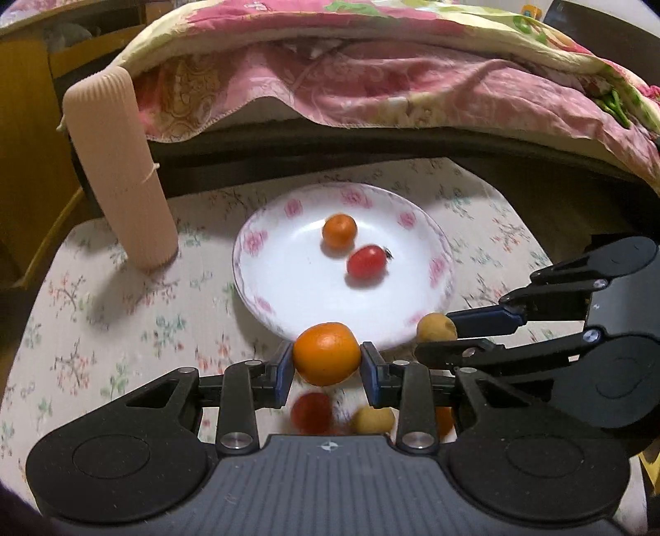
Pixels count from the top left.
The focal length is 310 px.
Operator: Tell me how far into the scene the plate near (264, 305) sits, measured from the camera. Answer in cm.
Robot: 22.5 centimetres.
Operator: How far is the flowered cloth near (124, 330) from where the picture was taken? Answer in cm.
Robot: 22.5 centimetres.
Operator: which is deeper the red tomato near (366, 261) or the spot at pixel (105, 120)
Robot: The red tomato near (366, 261).
Operator: Estimate the distance between the camera and the pink quilt near (371, 83). Answer in cm.
Robot: 26.4 centimetres.
Operator: Estimate the real-world distance between the ribbed pink cylinder near (120, 173) and the pink quilt near (371, 83). Answer in cm.
Robot: 24.7 centimetres.
